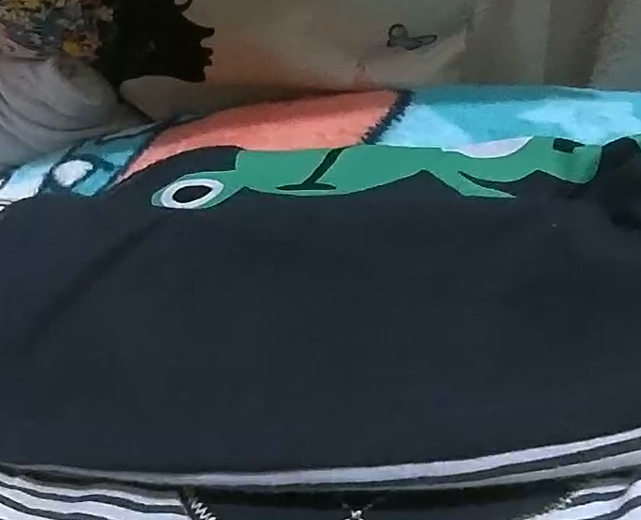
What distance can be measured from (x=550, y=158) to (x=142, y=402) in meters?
0.137

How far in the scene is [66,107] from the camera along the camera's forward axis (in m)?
0.276

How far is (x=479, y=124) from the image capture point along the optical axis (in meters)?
0.215

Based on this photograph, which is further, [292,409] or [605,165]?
[605,165]

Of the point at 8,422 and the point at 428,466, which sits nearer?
the point at 428,466

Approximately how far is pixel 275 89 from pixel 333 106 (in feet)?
0.087

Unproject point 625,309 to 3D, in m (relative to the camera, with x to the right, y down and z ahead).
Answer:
(0.061, 0.008, 0.105)

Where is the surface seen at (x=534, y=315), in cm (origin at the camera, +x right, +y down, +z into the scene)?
(4.3, 1.1, 11.2)

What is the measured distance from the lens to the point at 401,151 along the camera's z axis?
0.194 meters

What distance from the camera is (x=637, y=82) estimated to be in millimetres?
247

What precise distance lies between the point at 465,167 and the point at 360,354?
88 mm

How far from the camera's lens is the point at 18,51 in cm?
25.7

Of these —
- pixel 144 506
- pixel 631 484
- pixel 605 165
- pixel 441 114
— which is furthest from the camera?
pixel 441 114

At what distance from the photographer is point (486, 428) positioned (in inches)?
3.78

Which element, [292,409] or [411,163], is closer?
[292,409]

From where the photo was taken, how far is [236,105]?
25.8 cm

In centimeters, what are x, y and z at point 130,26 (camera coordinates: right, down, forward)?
(-8.5, -10.1, 22.6)

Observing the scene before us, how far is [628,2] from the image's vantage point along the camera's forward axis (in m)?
0.221

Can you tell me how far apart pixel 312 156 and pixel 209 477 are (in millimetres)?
123

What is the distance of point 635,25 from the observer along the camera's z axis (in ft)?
0.747

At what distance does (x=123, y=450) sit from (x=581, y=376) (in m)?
0.094

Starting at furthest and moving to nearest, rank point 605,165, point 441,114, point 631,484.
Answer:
1. point 441,114
2. point 605,165
3. point 631,484

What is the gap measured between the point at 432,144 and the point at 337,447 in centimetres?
13.5
